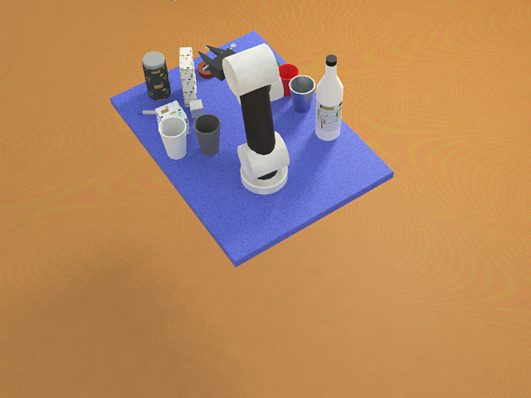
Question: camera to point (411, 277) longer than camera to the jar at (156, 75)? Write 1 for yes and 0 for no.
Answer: 1

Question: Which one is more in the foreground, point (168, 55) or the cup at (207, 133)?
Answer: the cup at (207, 133)

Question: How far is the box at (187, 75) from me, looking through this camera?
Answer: 2.44 m

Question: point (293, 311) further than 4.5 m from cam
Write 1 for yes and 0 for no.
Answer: 0

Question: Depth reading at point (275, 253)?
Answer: 3.12 m

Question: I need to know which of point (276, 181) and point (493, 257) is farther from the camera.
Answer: point (493, 257)

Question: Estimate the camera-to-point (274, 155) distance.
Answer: 2.26 m

